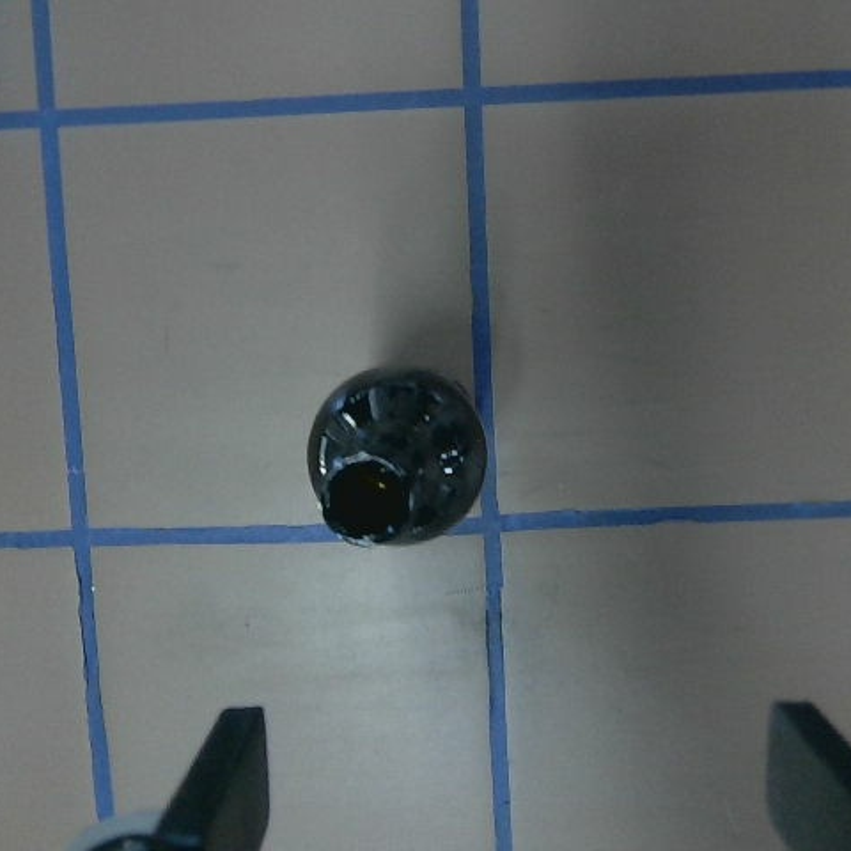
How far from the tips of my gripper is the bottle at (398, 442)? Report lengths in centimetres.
12.4 centimetres, roughly.
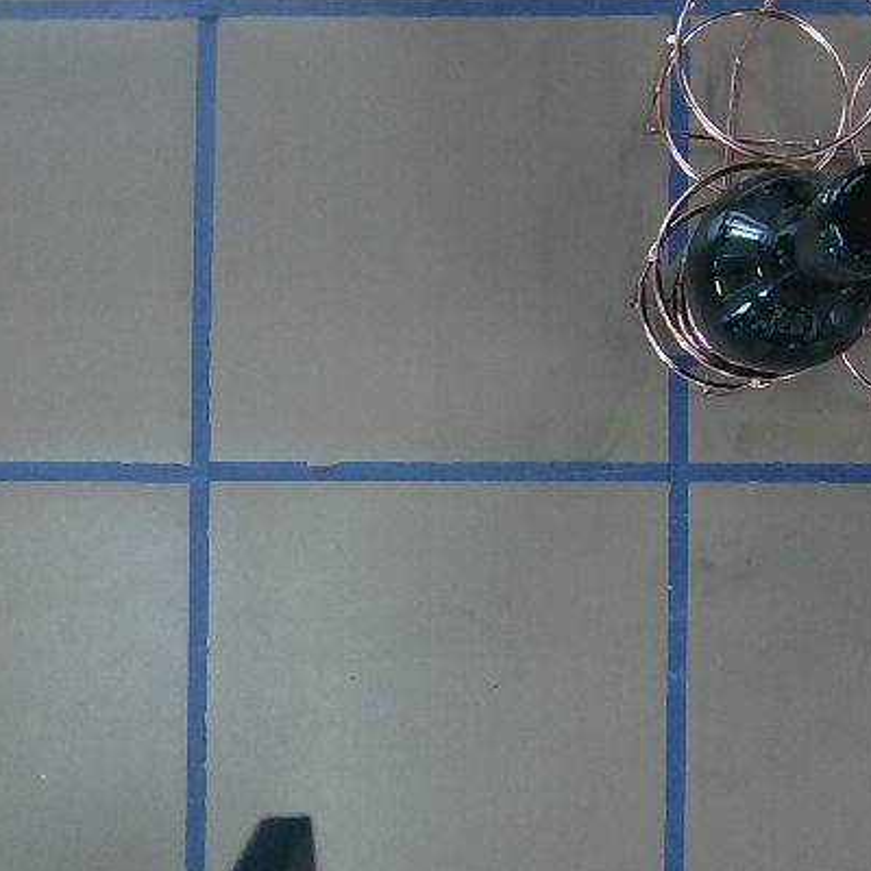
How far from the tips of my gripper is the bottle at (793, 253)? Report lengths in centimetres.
20.8 centimetres, roughly.
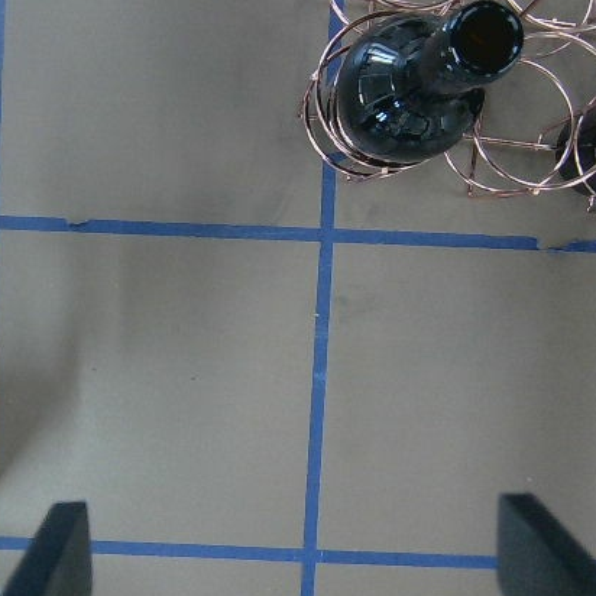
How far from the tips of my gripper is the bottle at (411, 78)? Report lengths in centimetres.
20.0 centimetres, roughly.
